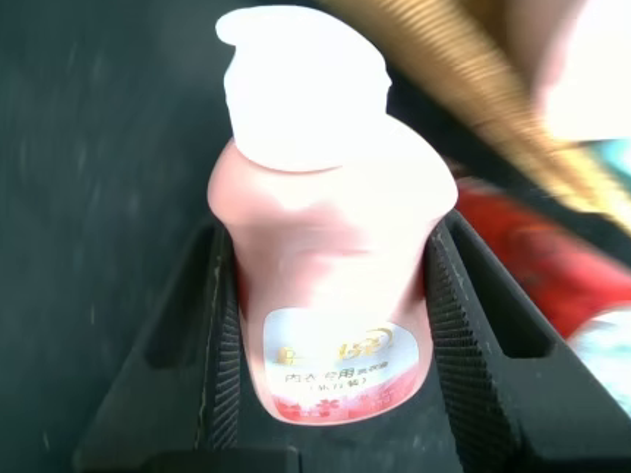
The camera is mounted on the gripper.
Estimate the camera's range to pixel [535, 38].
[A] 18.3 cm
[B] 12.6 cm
[A]
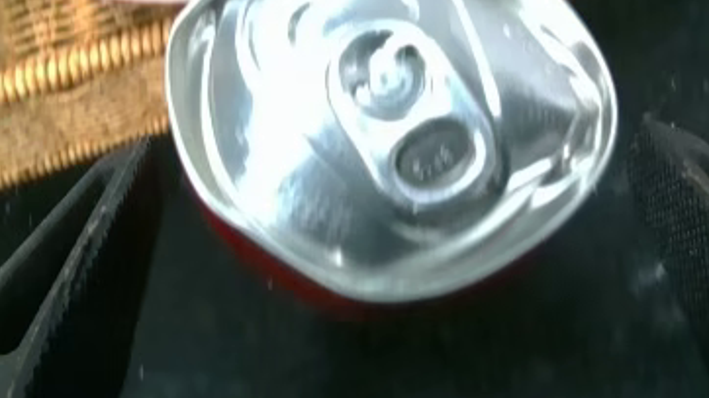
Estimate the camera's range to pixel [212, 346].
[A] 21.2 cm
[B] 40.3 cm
[A]
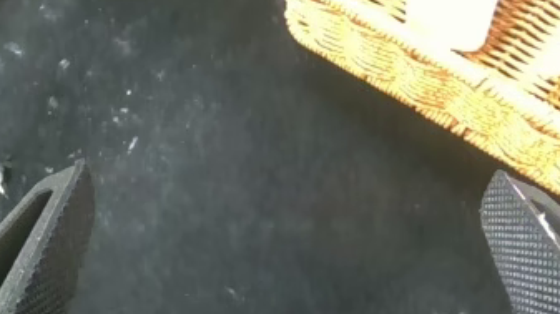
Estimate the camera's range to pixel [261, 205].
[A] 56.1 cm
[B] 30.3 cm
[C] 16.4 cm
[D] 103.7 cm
[B]
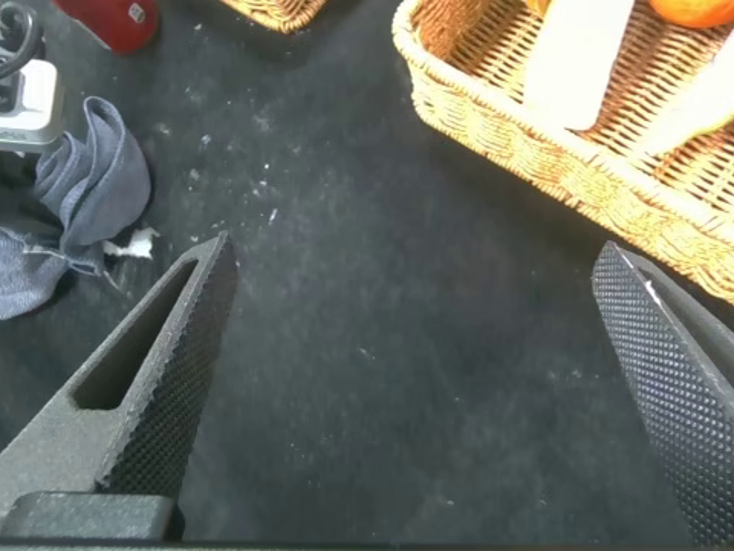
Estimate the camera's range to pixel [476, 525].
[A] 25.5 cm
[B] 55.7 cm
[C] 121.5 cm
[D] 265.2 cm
[A]
